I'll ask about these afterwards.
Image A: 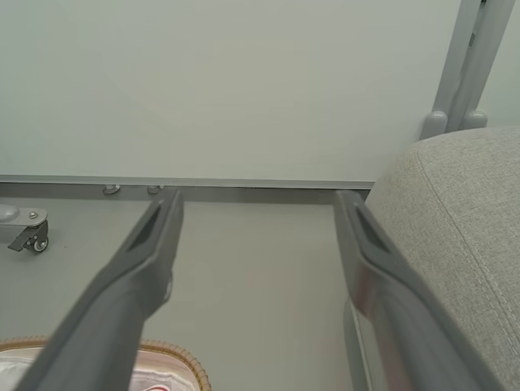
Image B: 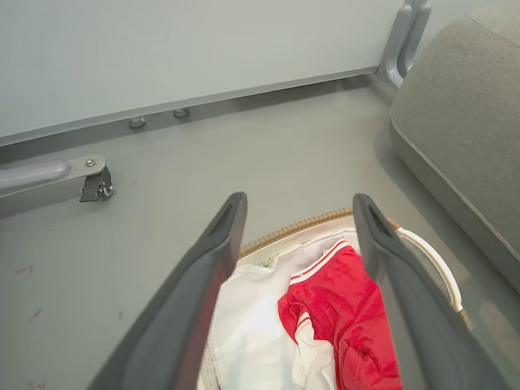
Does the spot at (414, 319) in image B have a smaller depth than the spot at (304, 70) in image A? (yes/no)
yes
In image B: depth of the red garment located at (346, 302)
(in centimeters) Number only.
33.0
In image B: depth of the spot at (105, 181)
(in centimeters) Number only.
51.9
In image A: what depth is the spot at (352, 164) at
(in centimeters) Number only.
75.4
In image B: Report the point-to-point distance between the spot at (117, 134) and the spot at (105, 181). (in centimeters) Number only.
17.8
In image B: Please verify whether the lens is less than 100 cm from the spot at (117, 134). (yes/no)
yes
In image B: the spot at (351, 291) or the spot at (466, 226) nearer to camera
spot at (351, 291)
